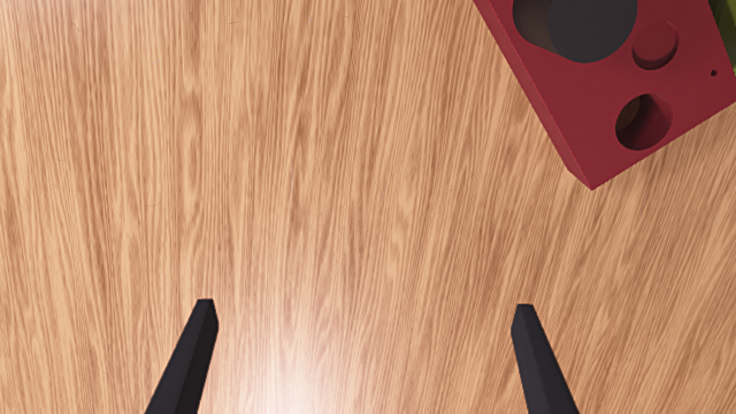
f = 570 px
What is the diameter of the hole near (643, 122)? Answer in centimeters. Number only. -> 4.1
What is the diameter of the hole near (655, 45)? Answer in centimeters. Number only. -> 3.2
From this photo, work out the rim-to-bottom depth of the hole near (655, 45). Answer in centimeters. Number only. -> 0.4
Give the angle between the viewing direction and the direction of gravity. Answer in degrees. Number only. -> 25
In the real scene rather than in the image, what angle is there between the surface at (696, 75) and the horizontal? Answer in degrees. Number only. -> 0
